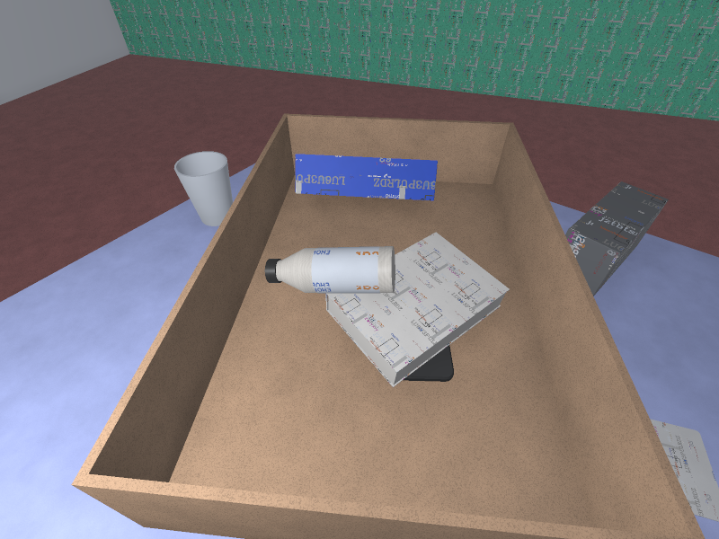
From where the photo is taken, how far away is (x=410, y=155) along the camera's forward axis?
0.701 meters

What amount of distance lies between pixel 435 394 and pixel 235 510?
235mm

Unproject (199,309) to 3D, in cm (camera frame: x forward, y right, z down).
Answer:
(39.5, -16.6, 4.2)

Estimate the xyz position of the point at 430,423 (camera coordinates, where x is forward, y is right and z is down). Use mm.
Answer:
(397, 74, 162)

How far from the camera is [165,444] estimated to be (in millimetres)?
347

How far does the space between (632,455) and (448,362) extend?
7.35 inches

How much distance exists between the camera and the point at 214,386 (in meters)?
0.426

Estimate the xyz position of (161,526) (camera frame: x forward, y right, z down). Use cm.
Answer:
(32.5, -17.0, 22.1)

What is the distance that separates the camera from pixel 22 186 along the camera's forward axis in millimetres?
1858

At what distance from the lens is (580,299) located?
37.8 centimetres

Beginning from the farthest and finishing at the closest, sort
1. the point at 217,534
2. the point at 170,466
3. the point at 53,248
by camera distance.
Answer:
the point at 53,248
the point at 170,466
the point at 217,534

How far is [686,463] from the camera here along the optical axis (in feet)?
1.216

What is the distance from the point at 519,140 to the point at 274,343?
484mm

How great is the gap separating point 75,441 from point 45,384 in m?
0.094

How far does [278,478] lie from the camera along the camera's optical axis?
359 mm

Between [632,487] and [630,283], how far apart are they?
0.350m

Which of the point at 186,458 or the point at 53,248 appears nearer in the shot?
the point at 186,458

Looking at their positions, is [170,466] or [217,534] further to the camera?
[170,466]

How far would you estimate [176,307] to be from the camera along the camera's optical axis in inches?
14.04

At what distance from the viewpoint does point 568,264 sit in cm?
40.7

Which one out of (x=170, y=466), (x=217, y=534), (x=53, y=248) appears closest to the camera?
(x=217, y=534)

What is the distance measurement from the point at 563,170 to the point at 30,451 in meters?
2.231

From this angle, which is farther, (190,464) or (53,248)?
(53,248)
